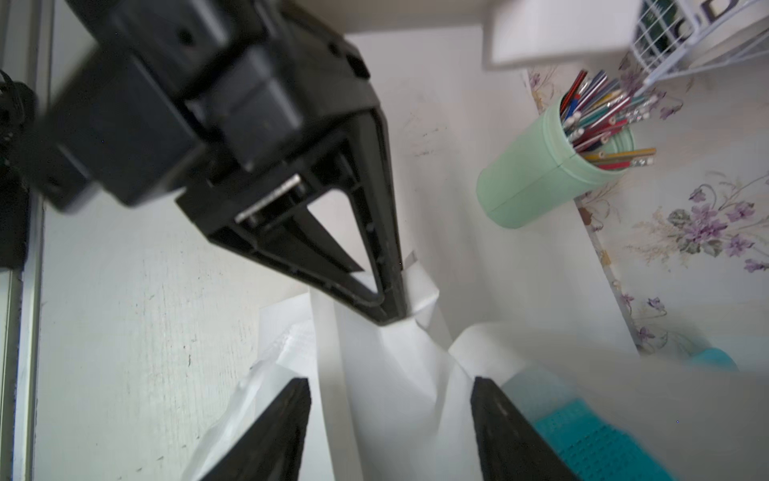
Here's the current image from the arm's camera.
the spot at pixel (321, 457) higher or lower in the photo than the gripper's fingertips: lower
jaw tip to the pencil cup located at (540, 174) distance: 30.6cm
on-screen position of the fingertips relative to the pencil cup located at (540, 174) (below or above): below
